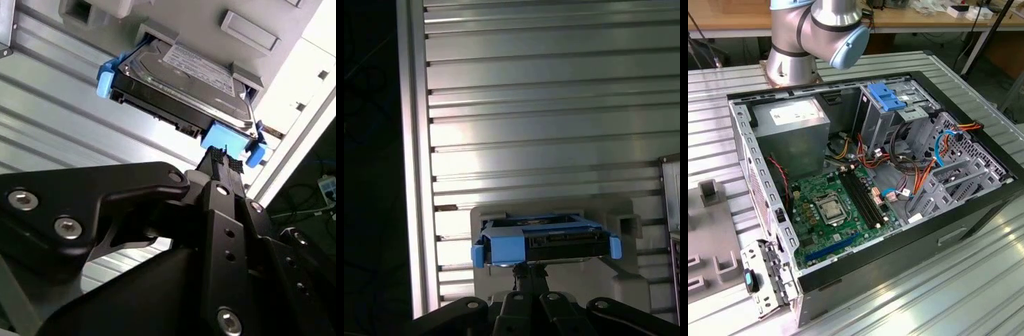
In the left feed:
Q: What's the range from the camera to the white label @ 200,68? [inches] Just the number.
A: 10.4
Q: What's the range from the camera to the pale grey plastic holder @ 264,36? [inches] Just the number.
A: 11.8
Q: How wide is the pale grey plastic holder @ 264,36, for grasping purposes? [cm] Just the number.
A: 1.8
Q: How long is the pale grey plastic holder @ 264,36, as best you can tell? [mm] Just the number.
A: 55
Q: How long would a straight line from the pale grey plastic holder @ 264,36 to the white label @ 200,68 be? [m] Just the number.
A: 0.084
